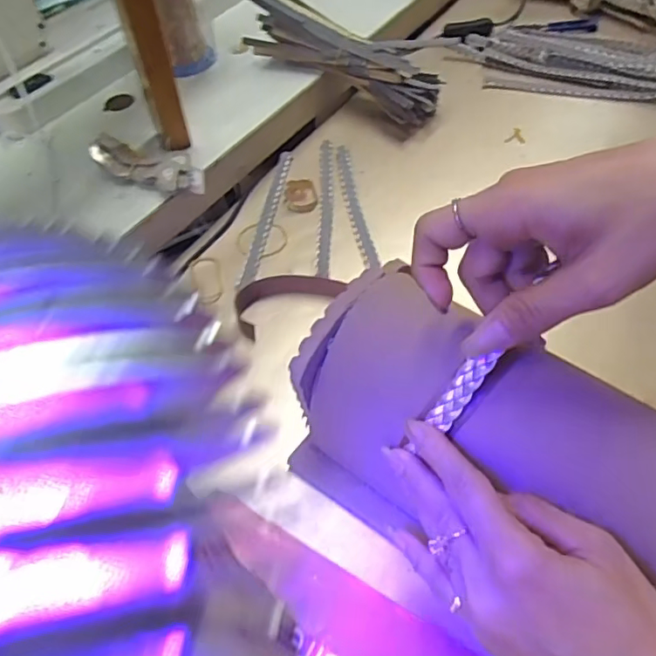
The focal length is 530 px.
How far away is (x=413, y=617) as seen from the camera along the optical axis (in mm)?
303

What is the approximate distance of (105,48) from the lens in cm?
60.1

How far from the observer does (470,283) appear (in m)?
0.262

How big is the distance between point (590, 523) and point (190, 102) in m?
0.546

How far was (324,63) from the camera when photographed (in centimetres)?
57.4

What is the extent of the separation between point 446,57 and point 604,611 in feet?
2.003

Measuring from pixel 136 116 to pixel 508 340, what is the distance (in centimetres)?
50.1

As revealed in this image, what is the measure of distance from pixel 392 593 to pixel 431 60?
0.576 meters

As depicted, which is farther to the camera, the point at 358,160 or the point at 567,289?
the point at 358,160

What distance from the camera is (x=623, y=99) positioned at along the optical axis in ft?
1.850

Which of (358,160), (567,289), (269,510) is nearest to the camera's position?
(567,289)

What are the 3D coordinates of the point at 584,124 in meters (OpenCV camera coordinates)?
(0.264, -0.210, 0.548)

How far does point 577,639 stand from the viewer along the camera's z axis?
20.1 cm

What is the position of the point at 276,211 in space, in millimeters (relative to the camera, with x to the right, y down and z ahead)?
(-49, -111, 506)

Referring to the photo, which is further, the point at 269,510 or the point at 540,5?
the point at 540,5

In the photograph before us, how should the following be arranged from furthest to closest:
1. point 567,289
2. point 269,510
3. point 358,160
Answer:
point 358,160
point 269,510
point 567,289

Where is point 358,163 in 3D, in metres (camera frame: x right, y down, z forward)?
(0.030, -0.166, 0.536)

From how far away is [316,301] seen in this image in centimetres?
43.8

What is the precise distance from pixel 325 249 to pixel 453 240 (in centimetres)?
24.1

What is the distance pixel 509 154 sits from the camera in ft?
1.732

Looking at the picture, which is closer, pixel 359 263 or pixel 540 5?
pixel 359 263

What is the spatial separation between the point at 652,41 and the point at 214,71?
20.19 inches

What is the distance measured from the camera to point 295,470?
354 millimetres
